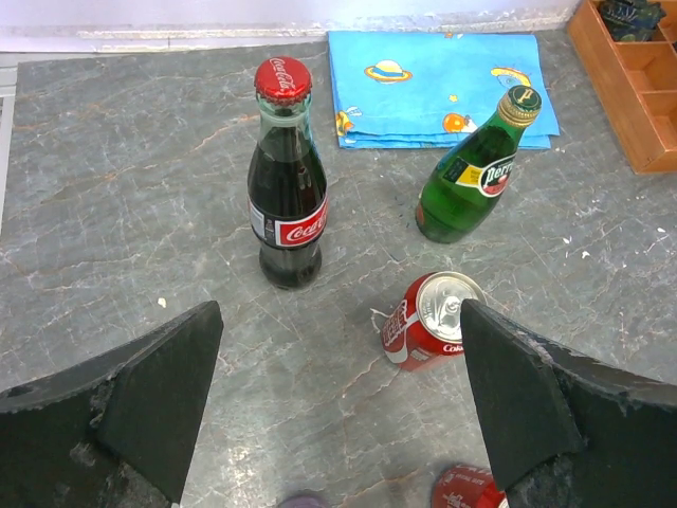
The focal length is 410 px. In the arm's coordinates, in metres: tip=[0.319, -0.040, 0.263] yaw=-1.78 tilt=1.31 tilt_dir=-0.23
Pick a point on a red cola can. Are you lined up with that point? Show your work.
Red cola can: at (421, 332)
Going straight down, the gripper lands at: (318, 389)
Error right in the picture: about 0.070 m
Error up in the picture: about 0.027 m
Picture right, in the arm's axes = (cos(yaw), sin(yaw)) = (cos(-1.78), sin(-1.78)) = (-0.208, -0.978)
Picture up, in the arm's axes = (-sin(yaw), cos(yaw)) = (0.978, -0.208)
Move = error right * picture right + error up * picture up = 0.070 * (-0.208, -0.978) + 0.027 * (0.978, -0.208) = (0.012, -0.074) m
Goal = tip + move = (0.319, -0.040) + (0.012, -0.074) = (0.331, -0.114) m
Length of the move = sqrt(0.012^2 + (-0.074)^2) = 0.075 m
Lined up (within 0.02 m)? 0.075 >= 0.02, so no
